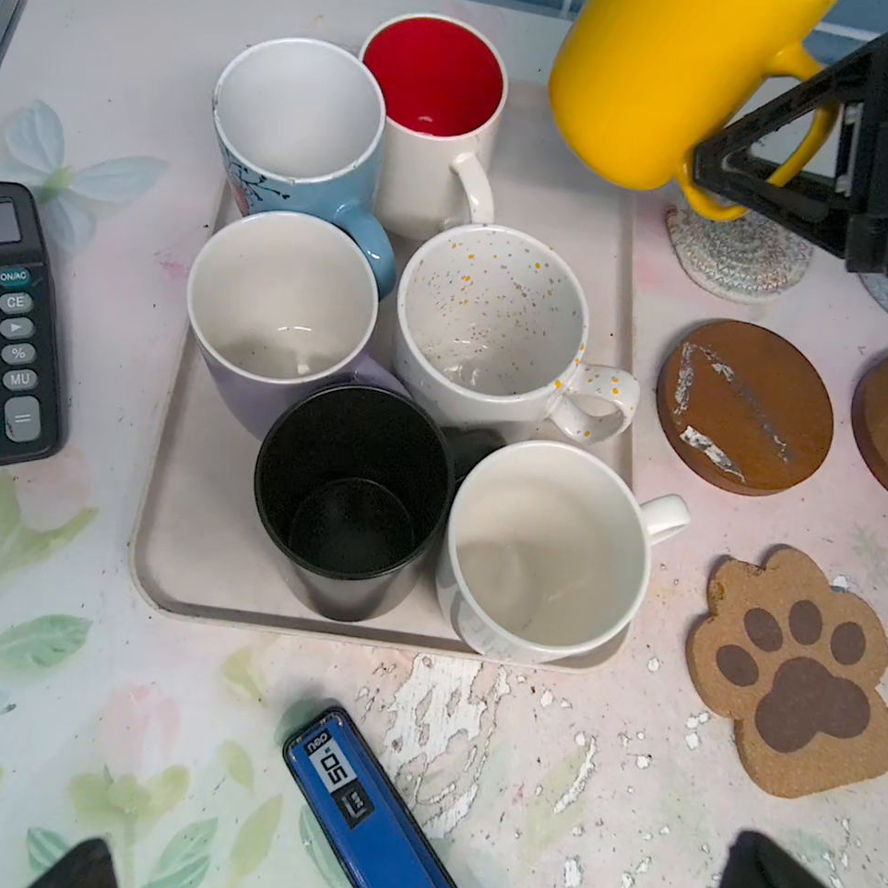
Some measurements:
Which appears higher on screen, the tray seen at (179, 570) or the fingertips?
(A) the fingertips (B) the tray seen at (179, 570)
(B)
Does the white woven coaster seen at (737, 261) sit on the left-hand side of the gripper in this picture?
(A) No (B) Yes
(A)
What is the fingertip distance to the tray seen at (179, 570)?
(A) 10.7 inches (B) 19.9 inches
(A)
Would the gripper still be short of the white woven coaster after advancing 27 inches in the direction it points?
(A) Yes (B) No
(B)
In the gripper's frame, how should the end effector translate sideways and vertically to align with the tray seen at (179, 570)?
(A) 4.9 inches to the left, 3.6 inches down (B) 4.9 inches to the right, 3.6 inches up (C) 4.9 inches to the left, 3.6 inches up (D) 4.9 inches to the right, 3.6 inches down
(A)
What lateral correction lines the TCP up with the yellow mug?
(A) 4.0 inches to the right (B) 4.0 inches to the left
(A)
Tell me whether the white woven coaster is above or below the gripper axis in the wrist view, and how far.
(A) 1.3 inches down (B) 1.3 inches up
(B)
